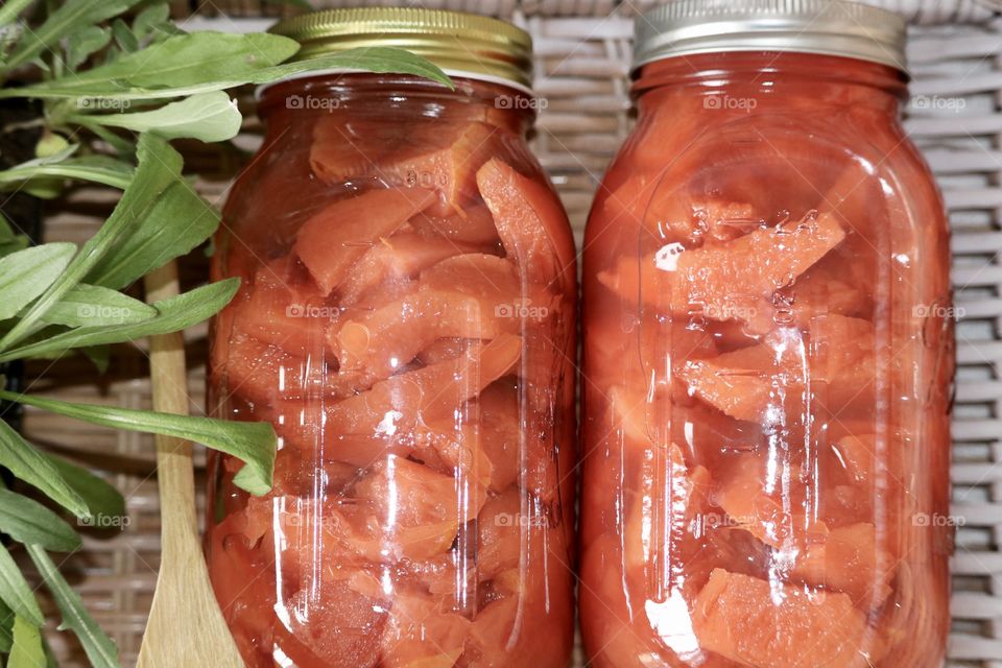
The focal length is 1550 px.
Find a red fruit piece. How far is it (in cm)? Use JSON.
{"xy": [395, 406], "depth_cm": 41.0}
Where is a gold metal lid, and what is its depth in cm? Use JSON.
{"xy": [421, 39], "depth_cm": 42.2}
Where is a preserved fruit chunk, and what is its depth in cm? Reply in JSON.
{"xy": [728, 269], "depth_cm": 41.4}
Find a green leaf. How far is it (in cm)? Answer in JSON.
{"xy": [361, 63], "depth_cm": 38.9}
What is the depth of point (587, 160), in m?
0.50
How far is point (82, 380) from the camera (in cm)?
50.3
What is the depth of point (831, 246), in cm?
41.5
